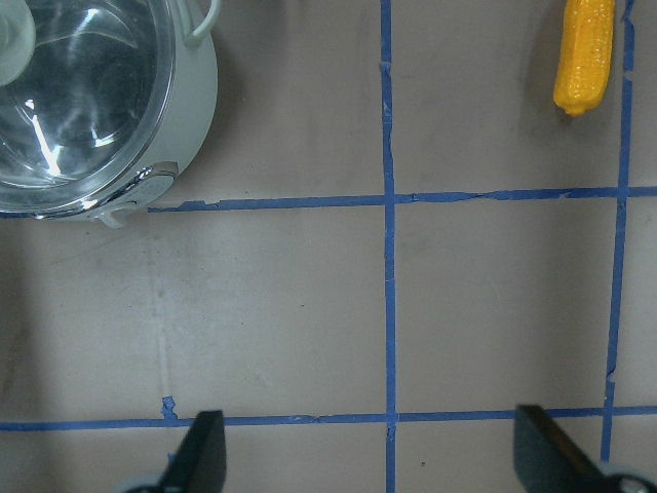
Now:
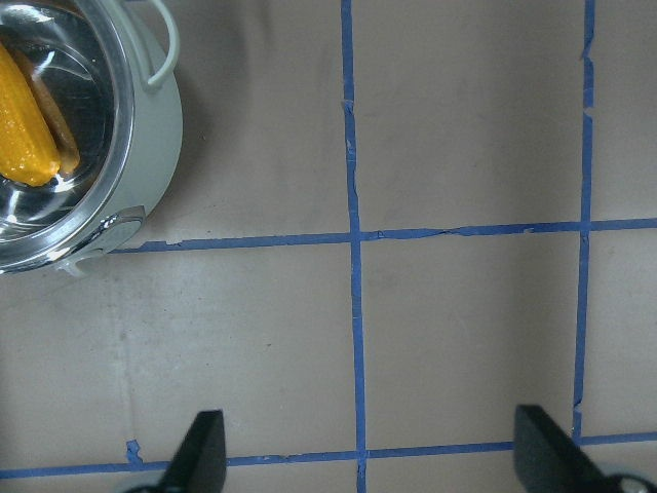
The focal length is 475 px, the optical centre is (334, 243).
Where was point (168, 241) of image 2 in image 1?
[207, 201]
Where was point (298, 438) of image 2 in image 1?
[329, 398]
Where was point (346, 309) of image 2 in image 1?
[379, 272]
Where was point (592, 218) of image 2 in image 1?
[630, 184]
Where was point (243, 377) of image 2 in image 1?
[276, 337]
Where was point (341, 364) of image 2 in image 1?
[373, 326]
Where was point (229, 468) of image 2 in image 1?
[262, 427]
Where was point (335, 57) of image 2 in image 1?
[373, 18]
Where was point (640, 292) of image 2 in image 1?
out of view
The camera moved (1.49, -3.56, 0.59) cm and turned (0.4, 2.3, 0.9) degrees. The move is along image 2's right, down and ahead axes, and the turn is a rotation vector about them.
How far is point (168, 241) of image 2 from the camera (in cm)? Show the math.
Same point in image 1: (207, 201)
Lens distortion: small
With the camera's turn undone = (207, 201) rotated by (-0.4, -2.3, -0.9) degrees = (186, 206)
Parallax in y = 206 - 241 = -35 px
Pixels from centre = 206 - 243 = -37 px
Depth = (focal length · move down - pixels from centre · move ahead) / parallax = (475 · (-3.56) - (-37) · 0.59) / (-35) = (-1691 - (-21.83)) / (-35) = -1669.17 / (-35) = 47.7 cm
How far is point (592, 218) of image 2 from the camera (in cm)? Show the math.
Same point in image 1: (630, 184)
Lens distortion: small
With the camera's turn undone = (630, 184) rotated by (-0.4, -2.3, -0.9) degrees = (603, 184)
Parallax in y = 184 - 218 = -34 px
Pixels from centre = 184 - 243 = -59 px
Depth = (focal length · move down - pixels from centre · move ahead) / parallax = (475 · (-3.56) - (-59) · 0.59) / (-34) = (-1691 - (-34.81)) / (-34) = -1656.19 / (-34) = 48.7 cm
